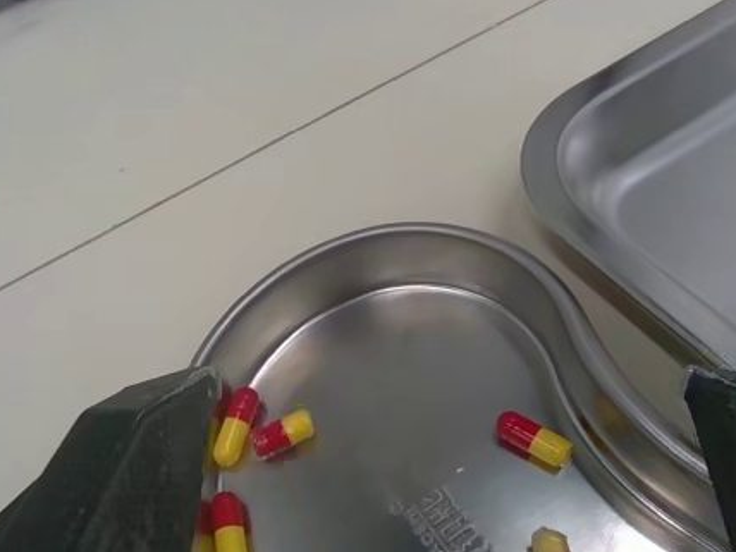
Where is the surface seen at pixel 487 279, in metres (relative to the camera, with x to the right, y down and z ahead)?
(0.034, 0.001, 0.190)

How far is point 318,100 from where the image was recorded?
0.27 metres

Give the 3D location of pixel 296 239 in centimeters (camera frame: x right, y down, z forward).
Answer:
(-2.3, -1.2, 22.6)

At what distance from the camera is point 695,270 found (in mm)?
190

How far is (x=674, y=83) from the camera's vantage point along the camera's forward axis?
0.722 ft

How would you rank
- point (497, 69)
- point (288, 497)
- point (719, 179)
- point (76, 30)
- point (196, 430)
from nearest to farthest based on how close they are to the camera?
point (196, 430)
point (288, 497)
point (719, 179)
point (497, 69)
point (76, 30)

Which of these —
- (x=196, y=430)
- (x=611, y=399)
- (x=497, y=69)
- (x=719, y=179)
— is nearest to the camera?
(x=196, y=430)

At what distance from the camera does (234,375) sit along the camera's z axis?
0.18m

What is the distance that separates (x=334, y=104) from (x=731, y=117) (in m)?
0.14

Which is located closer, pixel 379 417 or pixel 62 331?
pixel 379 417

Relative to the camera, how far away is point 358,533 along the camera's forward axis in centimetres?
16.3

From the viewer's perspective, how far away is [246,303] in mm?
187

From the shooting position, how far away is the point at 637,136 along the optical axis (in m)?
0.22

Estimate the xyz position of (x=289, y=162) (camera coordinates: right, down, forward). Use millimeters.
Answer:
(-28, -41, 252)

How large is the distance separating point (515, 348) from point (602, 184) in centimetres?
6.3

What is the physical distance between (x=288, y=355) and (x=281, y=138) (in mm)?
104

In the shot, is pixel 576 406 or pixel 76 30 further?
pixel 76 30

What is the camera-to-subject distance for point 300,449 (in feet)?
0.59

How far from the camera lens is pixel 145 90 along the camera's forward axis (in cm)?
30.3

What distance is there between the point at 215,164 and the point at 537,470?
16.6 cm

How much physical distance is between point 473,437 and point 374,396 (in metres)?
0.03

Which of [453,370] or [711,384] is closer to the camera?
[711,384]

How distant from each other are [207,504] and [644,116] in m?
0.18
